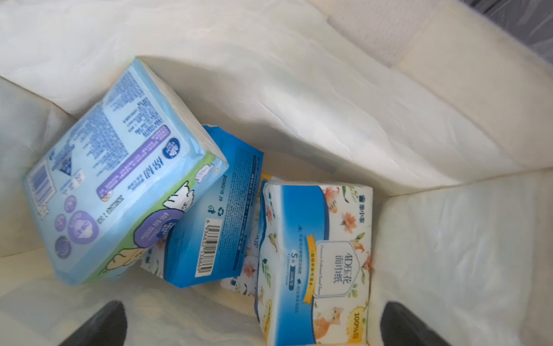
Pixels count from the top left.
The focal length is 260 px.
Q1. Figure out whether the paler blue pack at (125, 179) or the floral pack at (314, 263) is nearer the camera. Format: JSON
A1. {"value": "paler blue pack"}

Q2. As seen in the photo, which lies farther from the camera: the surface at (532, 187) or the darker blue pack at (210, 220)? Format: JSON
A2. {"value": "darker blue pack at (210, 220)"}

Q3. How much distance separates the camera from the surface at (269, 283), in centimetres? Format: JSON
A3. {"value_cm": 23.9}

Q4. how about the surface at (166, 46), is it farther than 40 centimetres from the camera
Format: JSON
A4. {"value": false}

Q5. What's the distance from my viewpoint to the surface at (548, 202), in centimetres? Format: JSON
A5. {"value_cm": 11.2}

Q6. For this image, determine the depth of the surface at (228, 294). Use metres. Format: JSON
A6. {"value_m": 0.298}

